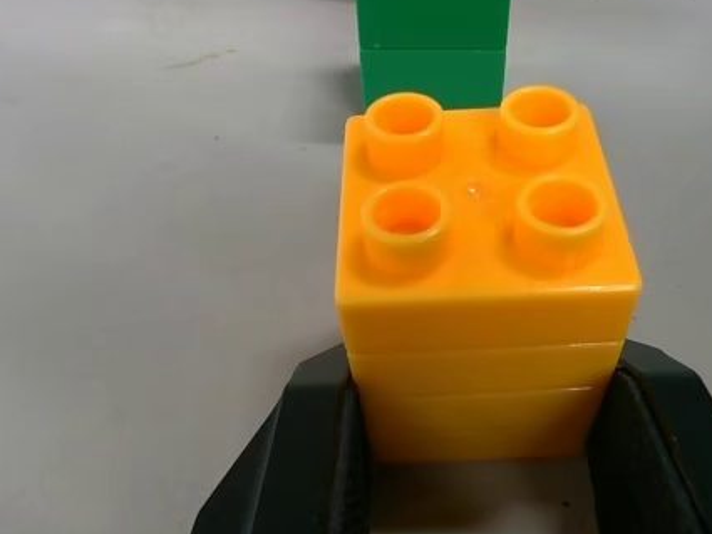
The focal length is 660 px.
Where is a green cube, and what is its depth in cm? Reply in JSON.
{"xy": [434, 4], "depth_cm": 12.9}
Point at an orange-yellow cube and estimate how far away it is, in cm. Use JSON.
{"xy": [481, 255], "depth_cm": 7.5}
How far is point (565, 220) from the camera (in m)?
0.078
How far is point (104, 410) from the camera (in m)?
0.106
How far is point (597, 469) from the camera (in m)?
0.094
